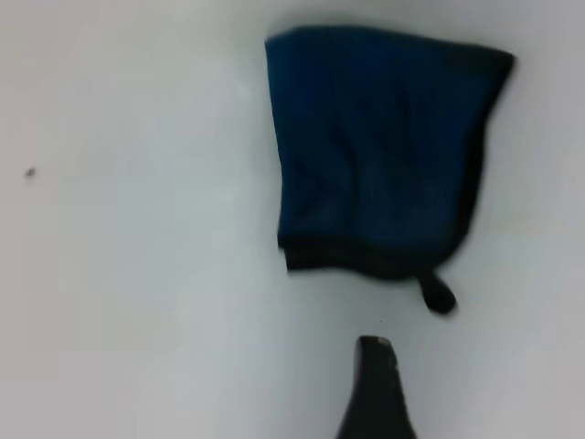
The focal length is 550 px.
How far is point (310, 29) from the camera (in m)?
0.252
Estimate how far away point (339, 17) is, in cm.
25.3
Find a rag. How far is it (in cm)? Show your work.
Pixel: (374, 155)
Edge pixels: (338, 268), (394, 32)
Apparent span = sqrt((394 - 338)**2 + (268 - 32)**2) = 243 px
Actual span ~ 11.8 cm
Distance from the camera = focal length * actual span / apparent span = 550 * 11.8 / 243 = 26.7 cm
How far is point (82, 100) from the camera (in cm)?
25.9
